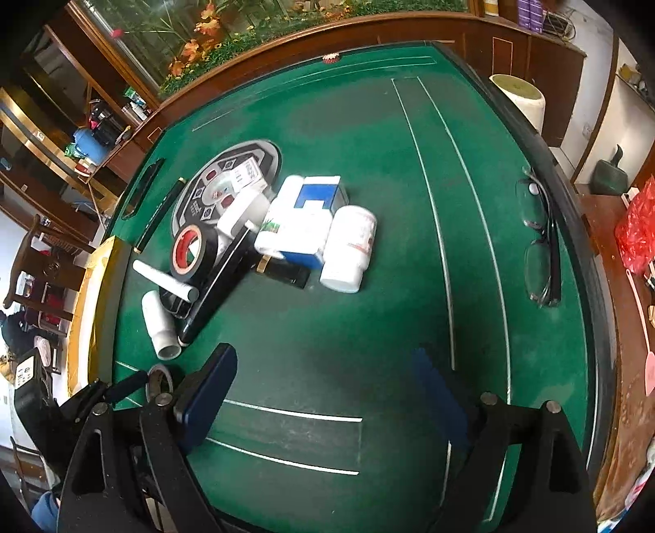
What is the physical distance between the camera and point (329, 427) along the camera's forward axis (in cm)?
16.4

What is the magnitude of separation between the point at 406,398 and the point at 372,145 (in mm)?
260

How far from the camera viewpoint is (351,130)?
283 millimetres

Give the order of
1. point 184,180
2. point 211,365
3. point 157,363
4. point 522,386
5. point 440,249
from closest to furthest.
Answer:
point 211,365 → point 522,386 → point 440,249 → point 157,363 → point 184,180

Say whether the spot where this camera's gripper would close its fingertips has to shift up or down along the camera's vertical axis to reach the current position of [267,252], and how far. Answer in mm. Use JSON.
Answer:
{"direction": "up", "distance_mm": 57}

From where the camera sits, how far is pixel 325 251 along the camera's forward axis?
18.9cm

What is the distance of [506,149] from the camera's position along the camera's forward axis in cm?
20.5

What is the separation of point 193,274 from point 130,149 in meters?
1.63

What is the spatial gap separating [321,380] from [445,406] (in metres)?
0.12

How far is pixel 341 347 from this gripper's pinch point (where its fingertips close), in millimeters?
61

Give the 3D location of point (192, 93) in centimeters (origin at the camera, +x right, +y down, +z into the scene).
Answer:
(-73.8, -100.1, 96.6)

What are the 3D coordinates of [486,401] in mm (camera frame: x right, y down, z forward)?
(56, 44, 67)

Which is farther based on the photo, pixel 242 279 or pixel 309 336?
pixel 242 279

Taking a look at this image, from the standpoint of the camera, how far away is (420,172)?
0.23 metres

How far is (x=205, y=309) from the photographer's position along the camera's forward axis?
0.727 feet

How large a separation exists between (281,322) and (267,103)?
421 mm

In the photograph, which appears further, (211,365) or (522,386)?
(522,386)

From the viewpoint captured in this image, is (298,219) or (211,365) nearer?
(211,365)

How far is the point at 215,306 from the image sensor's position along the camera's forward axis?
0.772 ft

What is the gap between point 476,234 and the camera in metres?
0.18

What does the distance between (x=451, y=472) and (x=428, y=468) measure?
0.061ft

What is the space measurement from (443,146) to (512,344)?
0.21 m

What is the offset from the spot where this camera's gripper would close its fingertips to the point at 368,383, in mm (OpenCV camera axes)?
(29, 42, 41)

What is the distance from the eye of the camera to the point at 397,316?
0.18 meters

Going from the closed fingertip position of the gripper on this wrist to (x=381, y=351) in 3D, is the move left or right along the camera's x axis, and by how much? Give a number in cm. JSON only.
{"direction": "right", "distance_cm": 3.9}

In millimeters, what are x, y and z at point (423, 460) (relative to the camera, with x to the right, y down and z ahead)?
(69, 131, 134)

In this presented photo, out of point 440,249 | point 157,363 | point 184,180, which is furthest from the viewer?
point 184,180
